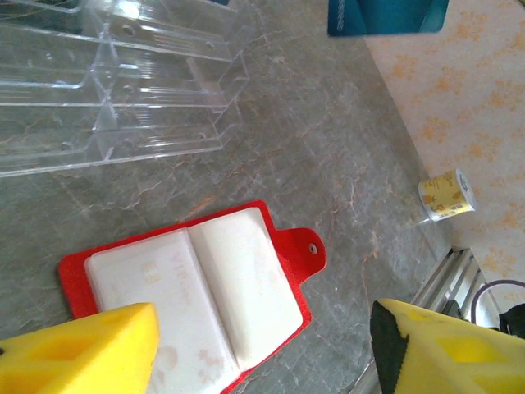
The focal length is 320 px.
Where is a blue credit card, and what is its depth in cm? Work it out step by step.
Location: (353, 18)
Opposite edges: (328, 18), (444, 18)
Span in the image = 444 - 328 = 116 px
Actual span ~ 5.2 cm
Depth = focal length * actual span / span in the image = 320 * 5.2 / 116 = 14.3 cm
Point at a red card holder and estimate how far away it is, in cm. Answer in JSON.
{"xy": [299, 248], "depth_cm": 25.4}
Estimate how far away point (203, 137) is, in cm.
25.5
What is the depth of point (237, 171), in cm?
27.0
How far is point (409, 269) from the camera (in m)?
0.427
